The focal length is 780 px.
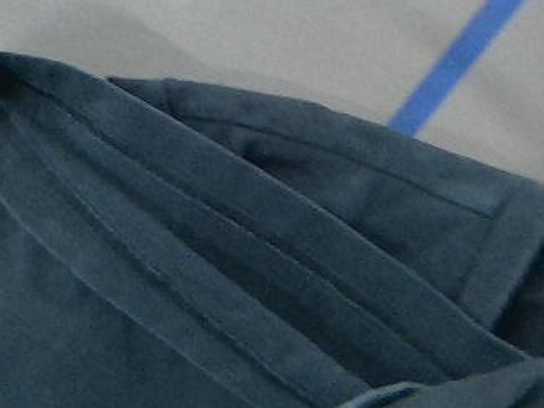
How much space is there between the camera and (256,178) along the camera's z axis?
27.1 centimetres

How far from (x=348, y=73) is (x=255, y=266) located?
2.94 inches

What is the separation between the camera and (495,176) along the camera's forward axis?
0.260m

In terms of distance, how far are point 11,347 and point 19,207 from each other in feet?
0.181

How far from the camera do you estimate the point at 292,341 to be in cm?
27.5

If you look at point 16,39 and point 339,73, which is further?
point 16,39

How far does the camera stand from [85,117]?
28.0cm

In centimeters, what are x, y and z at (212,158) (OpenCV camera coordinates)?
(-2.1, -1.6, 27.2)

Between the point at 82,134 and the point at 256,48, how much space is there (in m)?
0.071

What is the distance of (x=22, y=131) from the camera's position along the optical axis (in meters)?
0.287

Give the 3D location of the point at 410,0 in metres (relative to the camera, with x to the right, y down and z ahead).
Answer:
(0.047, -0.069, 0.264)

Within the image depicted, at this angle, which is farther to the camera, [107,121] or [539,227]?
[107,121]

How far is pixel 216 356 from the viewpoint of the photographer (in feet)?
0.926

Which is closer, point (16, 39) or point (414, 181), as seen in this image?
point (414, 181)

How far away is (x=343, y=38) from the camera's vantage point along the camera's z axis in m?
0.270

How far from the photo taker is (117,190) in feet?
0.921

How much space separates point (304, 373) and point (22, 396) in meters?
0.109

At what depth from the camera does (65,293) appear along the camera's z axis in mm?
295

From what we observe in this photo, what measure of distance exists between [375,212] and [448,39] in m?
0.063

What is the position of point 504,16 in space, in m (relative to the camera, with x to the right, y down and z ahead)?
(0.076, -0.062, 0.259)

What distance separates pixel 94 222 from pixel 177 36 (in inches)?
2.94
